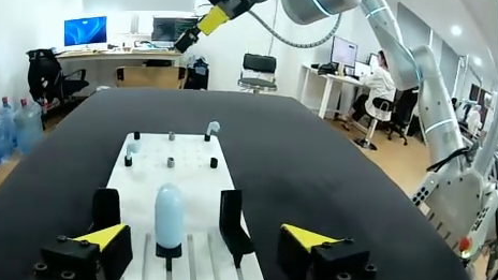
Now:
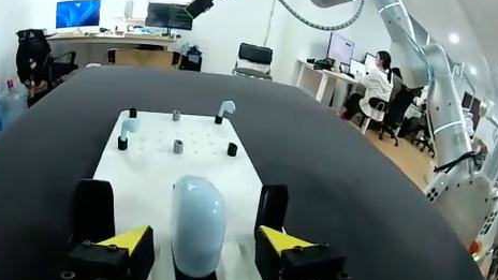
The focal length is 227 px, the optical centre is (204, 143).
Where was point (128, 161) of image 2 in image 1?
[132, 174]
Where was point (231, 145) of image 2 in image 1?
[212, 159]
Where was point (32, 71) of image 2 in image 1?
[44, 89]
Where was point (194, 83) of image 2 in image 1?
[192, 102]
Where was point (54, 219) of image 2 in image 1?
[77, 218]
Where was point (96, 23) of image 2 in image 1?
[103, 39]
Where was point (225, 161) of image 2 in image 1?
[208, 172]
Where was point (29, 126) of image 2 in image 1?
[51, 147]
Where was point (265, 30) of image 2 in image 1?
[269, 37]
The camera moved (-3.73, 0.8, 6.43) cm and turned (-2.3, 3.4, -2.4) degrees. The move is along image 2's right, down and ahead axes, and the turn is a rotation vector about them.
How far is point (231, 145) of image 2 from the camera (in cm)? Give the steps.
Same point in image 1: (212, 159)
Lens distortion: small
With the camera's turn undone = (212, 159) rotated by (2.3, -3.4, 2.4) degrees = (198, 150)
Parallax in x = 198 − 231 = -33 px
Pixels from centre = 198 − 204 = -6 px
Depth = (focal length × move right − pixels from centre × move ahead) ÷ parallax = (227 × (-3.73) − (-6) × 6.43) ÷ (-33) = (-846.71 − (-38.58)) ÷ (-33) = -808.13 ÷ (-33) = 24.5 cm
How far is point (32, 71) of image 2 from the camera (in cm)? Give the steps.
Same point in image 1: (44, 89)
Lens distortion: too large to triangulate
Estimated depth ≈ 151.7 cm
